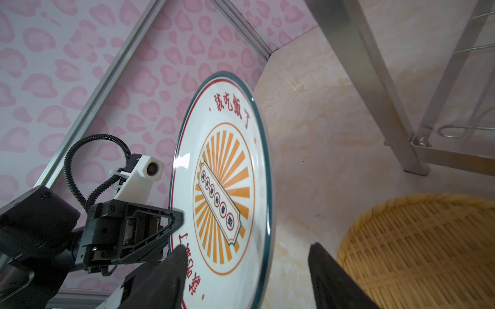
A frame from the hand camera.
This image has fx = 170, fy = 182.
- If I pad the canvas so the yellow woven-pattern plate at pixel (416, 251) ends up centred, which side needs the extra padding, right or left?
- right
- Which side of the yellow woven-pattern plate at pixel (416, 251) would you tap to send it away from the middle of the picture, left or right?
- left
